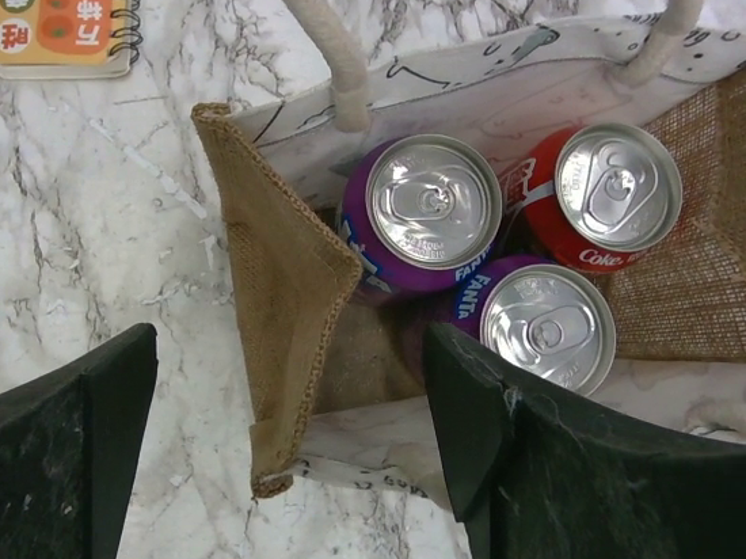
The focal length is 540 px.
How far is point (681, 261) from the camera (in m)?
0.221
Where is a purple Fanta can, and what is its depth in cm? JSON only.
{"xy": [418, 216], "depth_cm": 20.3}
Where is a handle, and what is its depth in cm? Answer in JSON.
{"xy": [651, 61], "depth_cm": 19.1}
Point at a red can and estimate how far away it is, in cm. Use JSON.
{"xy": [597, 193], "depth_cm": 21.1}
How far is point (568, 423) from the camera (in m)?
0.077
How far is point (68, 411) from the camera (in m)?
0.093
